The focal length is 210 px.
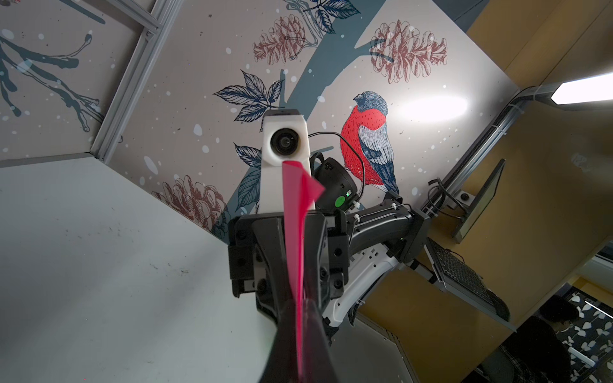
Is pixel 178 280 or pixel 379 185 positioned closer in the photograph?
pixel 178 280

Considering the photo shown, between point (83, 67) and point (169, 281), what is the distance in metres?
0.58

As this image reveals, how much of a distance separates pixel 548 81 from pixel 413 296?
2.757 ft

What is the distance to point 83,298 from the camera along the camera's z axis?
36.4cm

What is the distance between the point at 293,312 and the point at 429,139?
2.607 feet

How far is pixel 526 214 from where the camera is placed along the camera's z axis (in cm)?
80.0

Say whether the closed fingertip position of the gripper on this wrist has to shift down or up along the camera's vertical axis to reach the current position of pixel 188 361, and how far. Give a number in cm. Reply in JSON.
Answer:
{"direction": "down", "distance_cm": 24.2}

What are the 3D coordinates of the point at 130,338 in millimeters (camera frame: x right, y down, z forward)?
(-289, 238, 361)

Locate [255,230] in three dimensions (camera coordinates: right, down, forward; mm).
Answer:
(-34, 30, 156)

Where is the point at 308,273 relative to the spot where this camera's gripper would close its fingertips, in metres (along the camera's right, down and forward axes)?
(0.003, -0.006, 0.023)

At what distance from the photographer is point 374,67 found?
0.67 metres

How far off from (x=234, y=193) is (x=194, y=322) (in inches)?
15.77

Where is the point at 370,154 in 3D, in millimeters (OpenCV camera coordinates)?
(232, -105, 734)

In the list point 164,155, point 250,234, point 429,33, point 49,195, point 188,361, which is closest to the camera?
point 250,234

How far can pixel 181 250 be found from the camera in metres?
0.58

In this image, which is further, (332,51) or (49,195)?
(332,51)

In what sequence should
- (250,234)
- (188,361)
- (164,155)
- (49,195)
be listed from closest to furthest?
1. (250,234)
2. (188,361)
3. (49,195)
4. (164,155)

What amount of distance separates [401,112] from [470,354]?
105.6cm

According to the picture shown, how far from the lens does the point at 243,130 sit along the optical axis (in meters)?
0.72

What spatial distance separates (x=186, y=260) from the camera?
0.57 meters

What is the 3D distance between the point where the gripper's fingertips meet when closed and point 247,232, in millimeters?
94

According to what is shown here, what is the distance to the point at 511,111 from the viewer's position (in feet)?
2.17

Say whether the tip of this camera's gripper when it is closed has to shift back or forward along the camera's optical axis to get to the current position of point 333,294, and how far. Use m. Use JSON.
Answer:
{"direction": "forward", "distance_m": 0.086}

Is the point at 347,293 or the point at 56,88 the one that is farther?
the point at 56,88

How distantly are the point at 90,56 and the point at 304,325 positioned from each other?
83.2 cm

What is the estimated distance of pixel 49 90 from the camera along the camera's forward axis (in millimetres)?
525

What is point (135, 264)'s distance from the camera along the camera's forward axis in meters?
0.47
